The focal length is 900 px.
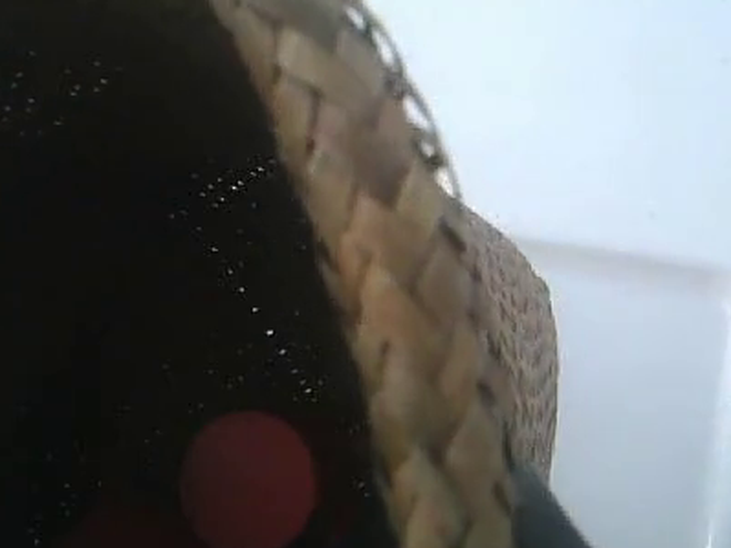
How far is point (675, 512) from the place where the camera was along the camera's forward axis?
1.252 ft

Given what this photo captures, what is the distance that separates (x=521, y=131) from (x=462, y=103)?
39mm

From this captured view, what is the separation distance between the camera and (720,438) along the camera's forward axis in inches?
15.45

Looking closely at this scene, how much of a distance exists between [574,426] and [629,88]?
0.199 metres

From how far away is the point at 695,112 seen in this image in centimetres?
47.8

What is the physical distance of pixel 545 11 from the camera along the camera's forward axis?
52.9 centimetres

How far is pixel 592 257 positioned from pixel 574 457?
0.104m

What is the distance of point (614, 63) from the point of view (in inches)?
19.77

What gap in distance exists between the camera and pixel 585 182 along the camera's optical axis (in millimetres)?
468

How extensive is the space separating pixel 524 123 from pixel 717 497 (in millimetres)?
222

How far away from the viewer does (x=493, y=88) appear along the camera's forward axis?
0.510m

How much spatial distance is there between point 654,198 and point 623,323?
7.4cm

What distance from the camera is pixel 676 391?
15.98 inches

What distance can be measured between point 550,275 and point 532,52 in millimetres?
147

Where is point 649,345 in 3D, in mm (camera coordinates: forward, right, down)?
(419, 135, 34)

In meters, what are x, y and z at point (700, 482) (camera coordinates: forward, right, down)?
(0.385, 0.147, 0.092)

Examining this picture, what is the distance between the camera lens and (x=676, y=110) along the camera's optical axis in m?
0.480

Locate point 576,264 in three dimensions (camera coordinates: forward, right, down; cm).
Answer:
(44.6, 10.6, -0.5)
